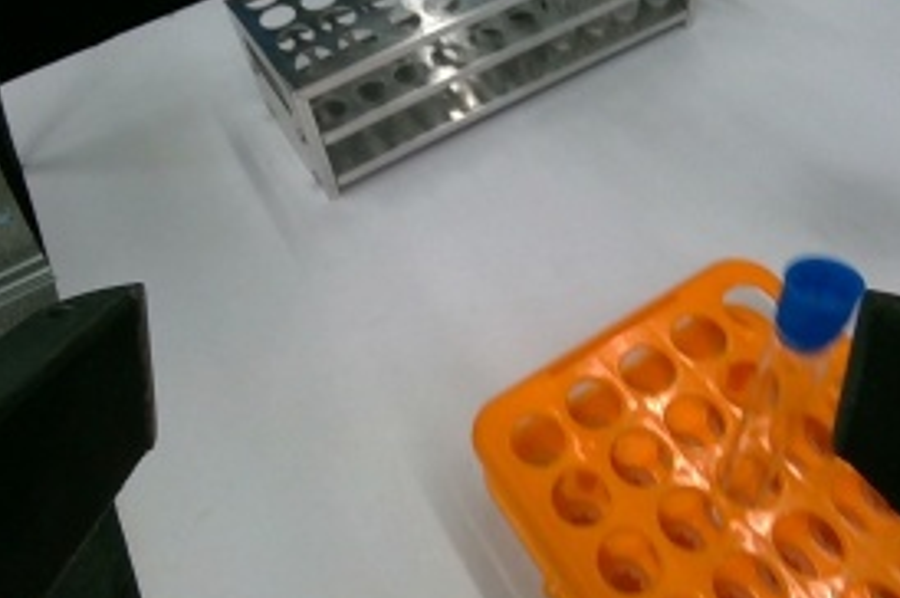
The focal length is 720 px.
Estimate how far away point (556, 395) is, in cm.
23.7
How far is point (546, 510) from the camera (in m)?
0.21
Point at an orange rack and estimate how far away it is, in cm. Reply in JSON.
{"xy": [809, 573], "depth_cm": 19.4}
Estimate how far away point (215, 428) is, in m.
0.30
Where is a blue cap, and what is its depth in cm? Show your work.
Position in the image: (822, 287)
Edge pixels: (807, 349), (830, 260)
Size in the image = √((830 − 807)² + (349 − 260)²) = 92 px
Real size ≈ 2.1 cm
Depth = focal length × real size / size in the image = 720 × 2.1 / 92 = 16.4 cm
